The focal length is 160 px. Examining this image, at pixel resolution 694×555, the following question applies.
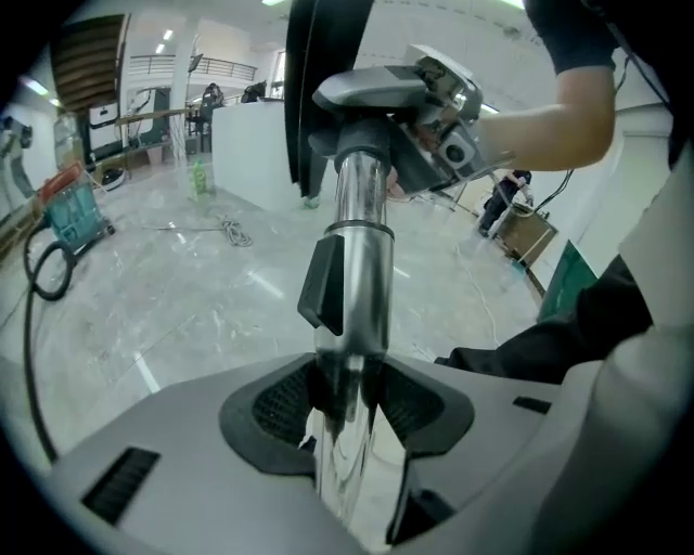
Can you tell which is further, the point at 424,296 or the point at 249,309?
the point at 424,296

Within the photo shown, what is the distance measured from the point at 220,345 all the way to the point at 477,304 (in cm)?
110.0

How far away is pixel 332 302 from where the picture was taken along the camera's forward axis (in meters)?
0.090

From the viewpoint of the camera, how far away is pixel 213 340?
33.1 centimetres

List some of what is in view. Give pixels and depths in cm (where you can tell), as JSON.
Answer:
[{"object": "black clip", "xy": [322, 287]}, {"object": "chrome vacuum wand", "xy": [352, 271], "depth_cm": 9.3}, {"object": "marble floor", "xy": [195, 315], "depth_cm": 35.3}]

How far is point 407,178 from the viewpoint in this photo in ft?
0.452

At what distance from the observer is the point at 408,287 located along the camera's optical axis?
26.66 inches

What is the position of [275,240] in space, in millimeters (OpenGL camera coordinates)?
(-303, 154, -676)

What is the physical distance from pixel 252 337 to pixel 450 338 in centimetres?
65.4

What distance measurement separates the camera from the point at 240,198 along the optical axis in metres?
0.881

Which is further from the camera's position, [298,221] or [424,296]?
[298,221]

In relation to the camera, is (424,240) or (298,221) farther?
(424,240)

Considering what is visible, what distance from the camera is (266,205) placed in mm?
839

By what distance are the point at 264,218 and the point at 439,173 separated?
0.851 m

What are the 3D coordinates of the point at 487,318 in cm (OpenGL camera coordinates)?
(72.8, -22.0, -68.1)

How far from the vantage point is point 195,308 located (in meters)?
0.367

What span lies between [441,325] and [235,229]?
929 millimetres

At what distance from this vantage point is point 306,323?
0.446 m
